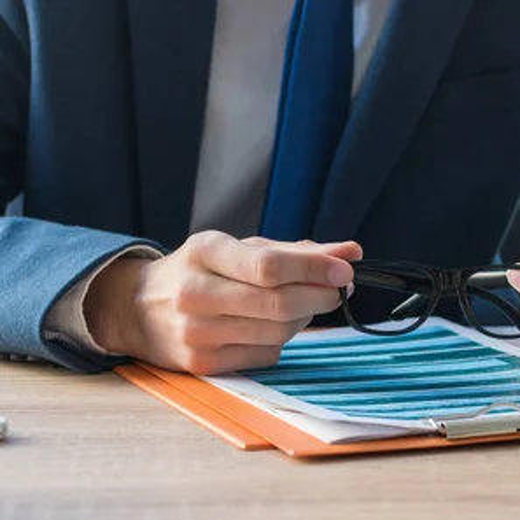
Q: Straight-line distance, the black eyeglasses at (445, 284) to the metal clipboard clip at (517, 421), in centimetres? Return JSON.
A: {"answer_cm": 15.8}
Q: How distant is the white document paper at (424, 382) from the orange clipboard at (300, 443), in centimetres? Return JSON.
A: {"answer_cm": 16.2}
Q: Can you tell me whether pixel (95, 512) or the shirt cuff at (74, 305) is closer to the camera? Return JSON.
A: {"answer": "pixel (95, 512)"}
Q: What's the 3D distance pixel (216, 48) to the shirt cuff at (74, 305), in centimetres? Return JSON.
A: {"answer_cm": 42.7}
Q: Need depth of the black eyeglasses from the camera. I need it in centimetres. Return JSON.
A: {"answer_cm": 120.5}
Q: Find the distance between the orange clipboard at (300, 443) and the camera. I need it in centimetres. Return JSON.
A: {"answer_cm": 103.7}
